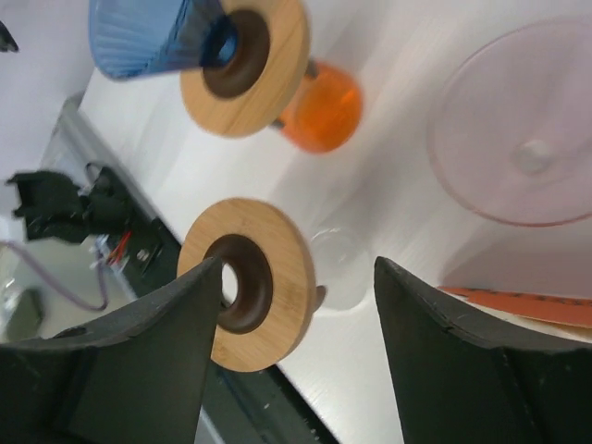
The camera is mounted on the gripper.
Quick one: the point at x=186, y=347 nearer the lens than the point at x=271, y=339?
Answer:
Yes
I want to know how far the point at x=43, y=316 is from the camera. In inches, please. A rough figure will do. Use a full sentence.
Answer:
The distance between the camera and the point at x=43, y=316 comes out to 28 in.
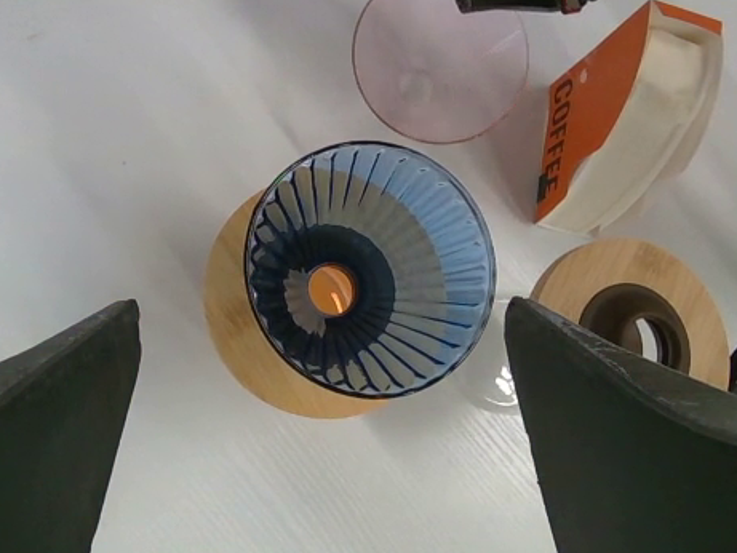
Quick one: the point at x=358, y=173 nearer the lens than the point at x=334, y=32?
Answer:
Yes
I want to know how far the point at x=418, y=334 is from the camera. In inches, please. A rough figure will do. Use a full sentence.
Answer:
The distance between the camera and the point at x=418, y=334 comes out to 10 in.
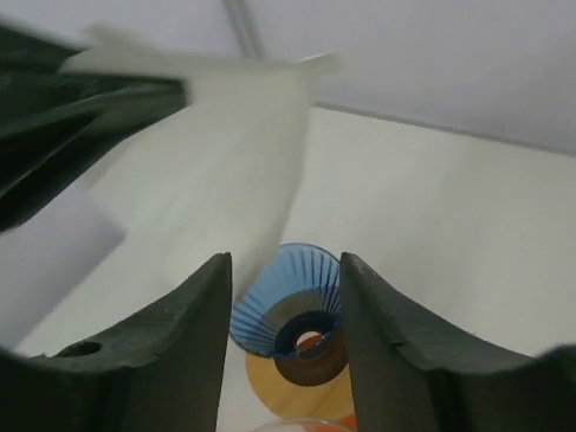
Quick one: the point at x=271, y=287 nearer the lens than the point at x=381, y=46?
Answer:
Yes
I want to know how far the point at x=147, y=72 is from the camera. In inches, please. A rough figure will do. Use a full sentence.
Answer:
The distance between the camera and the point at x=147, y=72 comes out to 6 in.
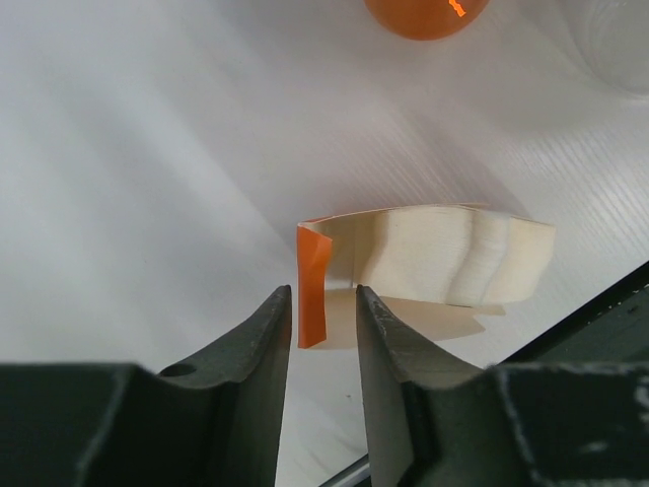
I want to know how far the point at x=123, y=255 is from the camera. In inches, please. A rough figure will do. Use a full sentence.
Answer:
The distance between the camera and the point at x=123, y=255 comes out to 12 in.
